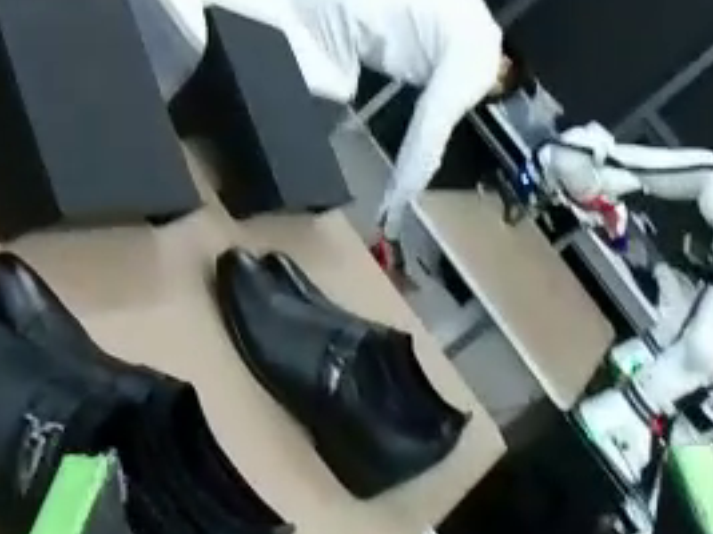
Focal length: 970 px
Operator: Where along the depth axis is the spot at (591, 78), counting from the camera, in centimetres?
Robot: approx. 453.5 cm
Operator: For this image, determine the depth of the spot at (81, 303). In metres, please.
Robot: approx. 0.721 m
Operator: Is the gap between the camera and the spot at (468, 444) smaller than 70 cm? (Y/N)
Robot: N
